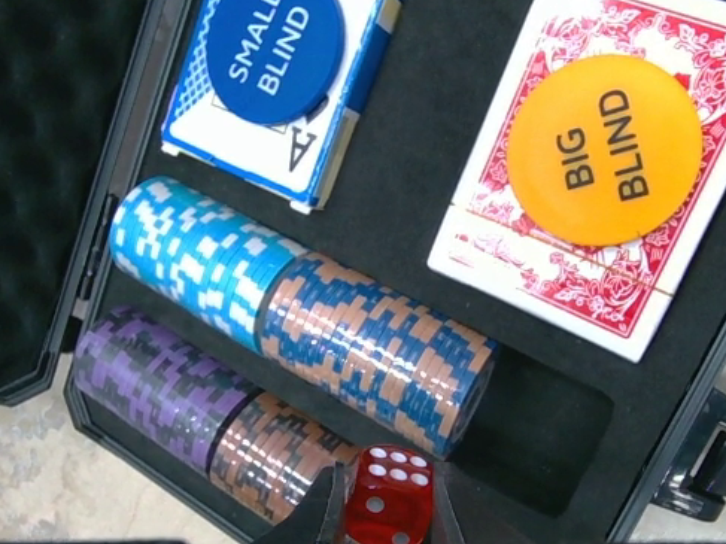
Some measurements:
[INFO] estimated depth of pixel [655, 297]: 163 mm.
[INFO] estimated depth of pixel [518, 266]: 178 mm.
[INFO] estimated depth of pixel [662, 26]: 161 mm.
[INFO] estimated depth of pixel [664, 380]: 167 mm.
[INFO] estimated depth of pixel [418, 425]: 182 mm.
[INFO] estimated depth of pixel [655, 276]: 163 mm.
